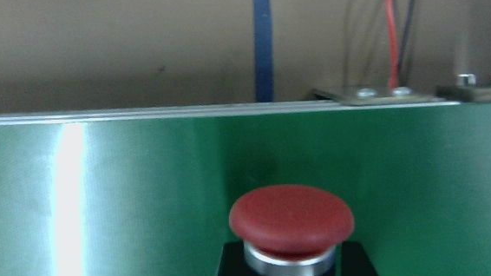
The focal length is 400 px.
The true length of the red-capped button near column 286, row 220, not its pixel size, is 0.041 m.
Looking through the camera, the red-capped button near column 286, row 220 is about 0.130 m away.
